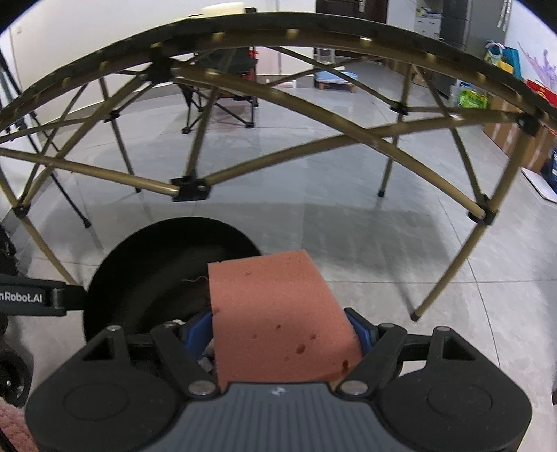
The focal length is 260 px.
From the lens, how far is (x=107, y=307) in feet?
0.88

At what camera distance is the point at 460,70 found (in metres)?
0.15

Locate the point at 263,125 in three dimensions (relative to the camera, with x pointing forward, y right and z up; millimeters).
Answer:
(1104, -77, 587)

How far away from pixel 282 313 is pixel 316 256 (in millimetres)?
504

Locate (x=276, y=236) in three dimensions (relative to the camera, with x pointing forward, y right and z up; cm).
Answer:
(66.1, -0.8, 3.9)

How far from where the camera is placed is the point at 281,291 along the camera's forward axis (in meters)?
0.14

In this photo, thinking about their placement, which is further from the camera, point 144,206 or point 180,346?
point 144,206

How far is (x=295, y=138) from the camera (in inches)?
40.11

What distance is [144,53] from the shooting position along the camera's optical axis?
15.5 centimetres

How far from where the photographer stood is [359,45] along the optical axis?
5.97 inches

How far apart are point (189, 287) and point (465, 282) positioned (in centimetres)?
66.9

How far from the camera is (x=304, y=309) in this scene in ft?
0.41

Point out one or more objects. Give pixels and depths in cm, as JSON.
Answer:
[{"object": "black bin", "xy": [146, 264], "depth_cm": 32.7}, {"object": "pink sponge", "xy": [279, 313], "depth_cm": 12.4}]

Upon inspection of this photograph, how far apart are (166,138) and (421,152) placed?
3.942 ft

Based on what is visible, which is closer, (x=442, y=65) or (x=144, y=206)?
(x=442, y=65)

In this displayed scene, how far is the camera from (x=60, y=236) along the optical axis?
671 millimetres

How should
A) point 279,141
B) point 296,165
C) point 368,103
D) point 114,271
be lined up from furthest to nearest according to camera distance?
point 368,103, point 279,141, point 296,165, point 114,271

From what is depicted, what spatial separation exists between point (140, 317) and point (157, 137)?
3.504 ft
